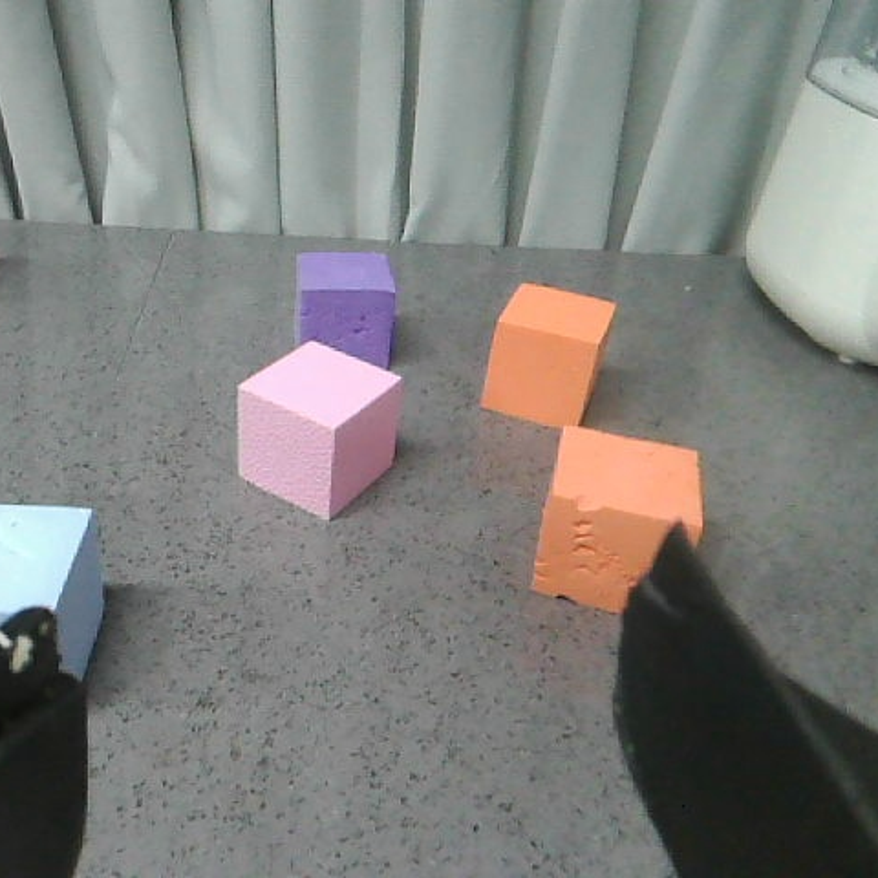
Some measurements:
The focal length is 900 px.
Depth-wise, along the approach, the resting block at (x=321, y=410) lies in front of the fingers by 31 cm.
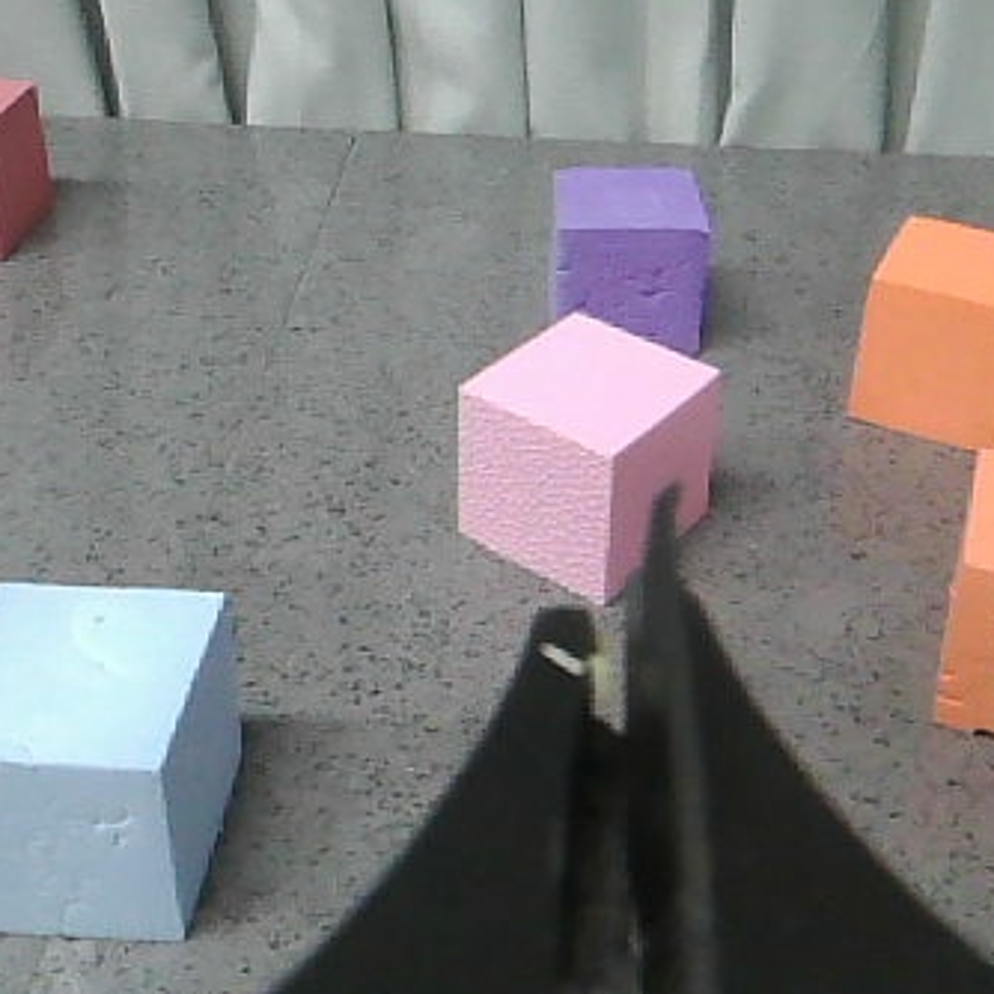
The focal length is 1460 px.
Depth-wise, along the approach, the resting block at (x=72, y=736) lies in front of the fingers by 18 cm.
